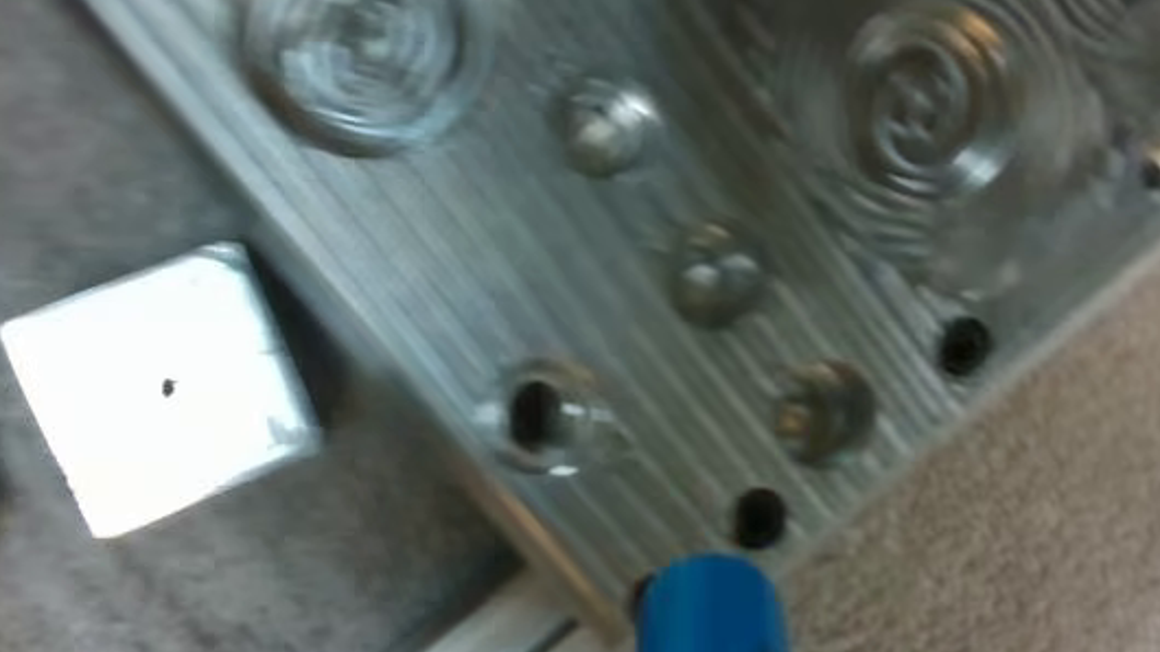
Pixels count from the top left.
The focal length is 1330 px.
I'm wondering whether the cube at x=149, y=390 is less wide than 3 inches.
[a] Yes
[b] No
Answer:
[a] Yes
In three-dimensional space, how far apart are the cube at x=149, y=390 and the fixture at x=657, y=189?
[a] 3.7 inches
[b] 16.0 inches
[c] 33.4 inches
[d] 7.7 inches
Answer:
[a] 3.7 inches
